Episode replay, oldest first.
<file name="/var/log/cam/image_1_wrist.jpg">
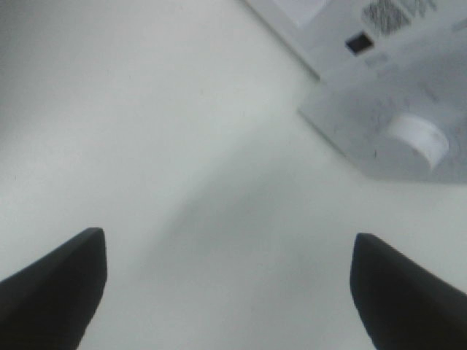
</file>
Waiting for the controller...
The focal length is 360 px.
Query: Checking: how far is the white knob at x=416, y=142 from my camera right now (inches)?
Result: Approx. 7.8 inches.
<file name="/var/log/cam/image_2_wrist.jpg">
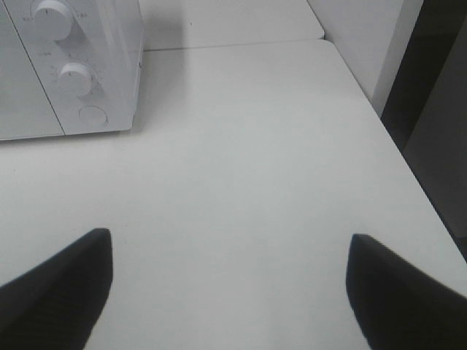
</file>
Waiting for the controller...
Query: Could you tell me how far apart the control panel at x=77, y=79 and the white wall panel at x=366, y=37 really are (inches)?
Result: Approx. 17.2 inches.
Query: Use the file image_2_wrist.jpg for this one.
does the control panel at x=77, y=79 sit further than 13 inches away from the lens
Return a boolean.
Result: True
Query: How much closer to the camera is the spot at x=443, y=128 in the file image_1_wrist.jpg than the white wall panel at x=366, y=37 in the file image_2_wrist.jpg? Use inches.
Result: 15.9 inches.
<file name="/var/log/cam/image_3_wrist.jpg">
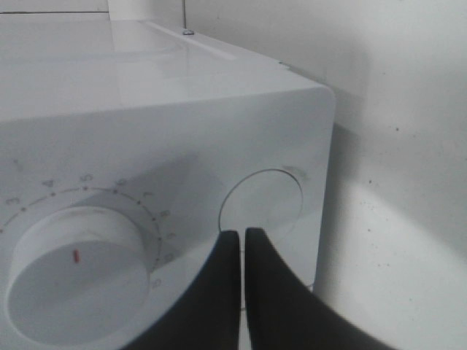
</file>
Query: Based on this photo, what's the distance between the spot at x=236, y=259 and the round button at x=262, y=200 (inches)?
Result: Approx. 1.5 inches.
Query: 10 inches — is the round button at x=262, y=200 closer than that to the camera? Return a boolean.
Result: True
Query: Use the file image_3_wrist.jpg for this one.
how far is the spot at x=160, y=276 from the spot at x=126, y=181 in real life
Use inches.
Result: Approx. 1.5 inches.
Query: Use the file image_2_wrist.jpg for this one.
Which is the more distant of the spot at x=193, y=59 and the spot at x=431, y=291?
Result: The spot at x=193, y=59.
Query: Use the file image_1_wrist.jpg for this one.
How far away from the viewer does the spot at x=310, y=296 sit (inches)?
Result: Approx. 11.9 inches.
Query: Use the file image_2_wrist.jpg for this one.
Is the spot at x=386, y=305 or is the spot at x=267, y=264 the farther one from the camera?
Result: The spot at x=267, y=264.
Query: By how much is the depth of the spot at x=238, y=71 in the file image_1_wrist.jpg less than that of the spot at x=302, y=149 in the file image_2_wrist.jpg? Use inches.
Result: 7.9 inches.
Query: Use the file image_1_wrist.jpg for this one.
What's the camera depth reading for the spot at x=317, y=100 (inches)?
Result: Approx. 9.9 inches.
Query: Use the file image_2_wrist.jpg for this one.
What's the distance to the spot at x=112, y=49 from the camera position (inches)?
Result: Approx. 17.6 inches.
